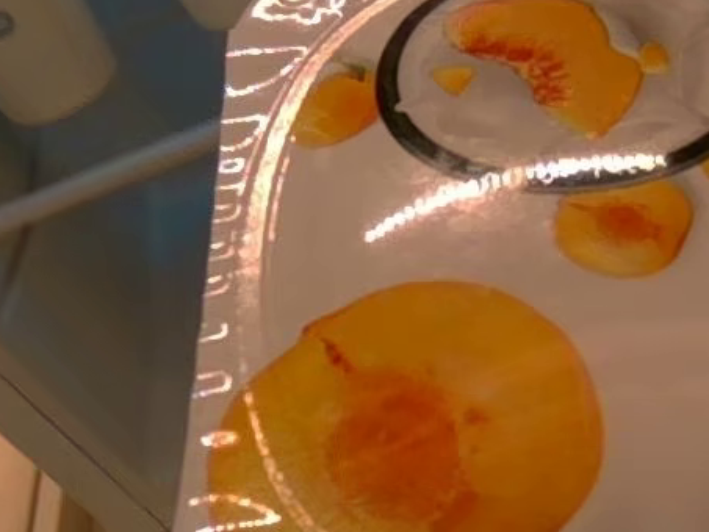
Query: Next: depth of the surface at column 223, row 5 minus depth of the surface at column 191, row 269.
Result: About -165 millimetres.
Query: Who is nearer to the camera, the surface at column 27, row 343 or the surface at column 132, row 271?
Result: The surface at column 27, row 343.
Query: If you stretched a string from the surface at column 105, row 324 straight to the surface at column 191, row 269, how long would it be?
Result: About 87 millimetres.
